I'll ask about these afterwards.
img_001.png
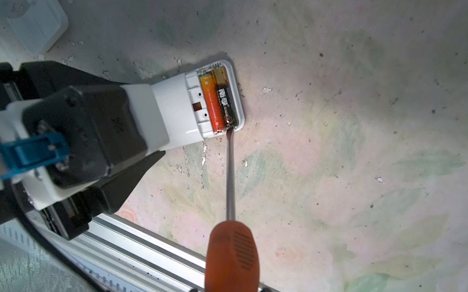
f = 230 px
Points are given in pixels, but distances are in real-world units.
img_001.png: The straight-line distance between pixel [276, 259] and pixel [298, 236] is 3.6 cm.
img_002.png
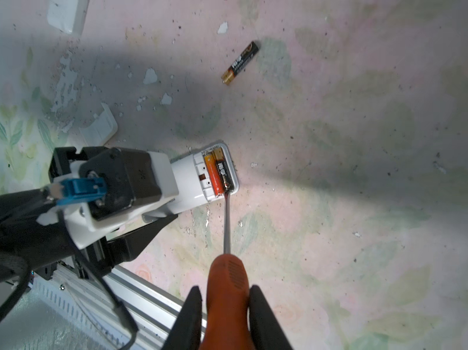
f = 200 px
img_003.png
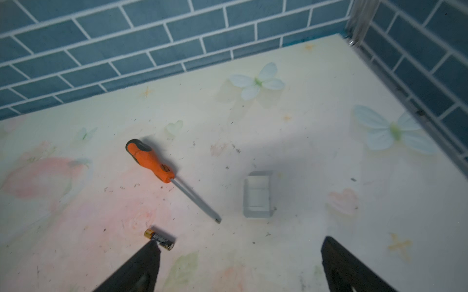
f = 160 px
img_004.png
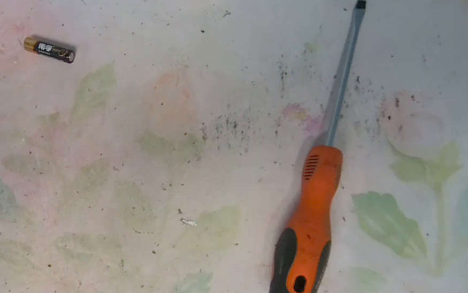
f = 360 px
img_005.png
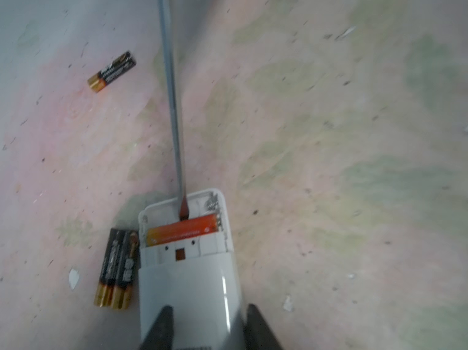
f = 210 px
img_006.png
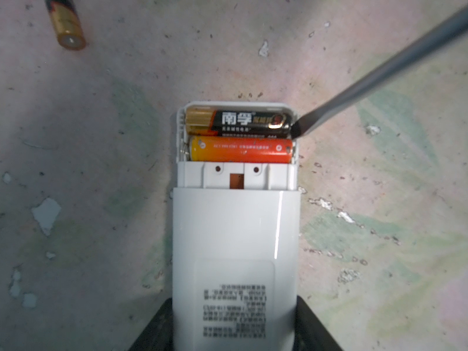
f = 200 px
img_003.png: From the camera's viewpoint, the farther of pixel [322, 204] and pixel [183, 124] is pixel [183, 124].
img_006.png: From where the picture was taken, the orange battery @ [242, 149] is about 8.2 cm away.
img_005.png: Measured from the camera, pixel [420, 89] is 12.4 cm away.
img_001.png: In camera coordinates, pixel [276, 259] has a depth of 23.7 cm.
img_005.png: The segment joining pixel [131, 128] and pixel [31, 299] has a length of 13.7 cm.
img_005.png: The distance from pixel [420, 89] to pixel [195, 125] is 12.4 cm.
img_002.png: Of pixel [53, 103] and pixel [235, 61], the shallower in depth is pixel [235, 61].
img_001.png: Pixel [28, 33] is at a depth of 22.9 cm.
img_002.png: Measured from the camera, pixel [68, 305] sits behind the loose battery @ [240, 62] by 10.9 cm.
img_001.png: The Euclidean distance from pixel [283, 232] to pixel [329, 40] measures 16.0 cm.
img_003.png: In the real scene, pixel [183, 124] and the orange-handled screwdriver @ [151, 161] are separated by 9.2 cm, point to point.
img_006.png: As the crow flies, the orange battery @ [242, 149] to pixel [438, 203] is 10.0 cm.
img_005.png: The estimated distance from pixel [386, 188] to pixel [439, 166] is 2.4 cm.
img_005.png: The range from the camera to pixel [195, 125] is 14.4 cm.
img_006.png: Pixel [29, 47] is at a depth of 9.7 cm.
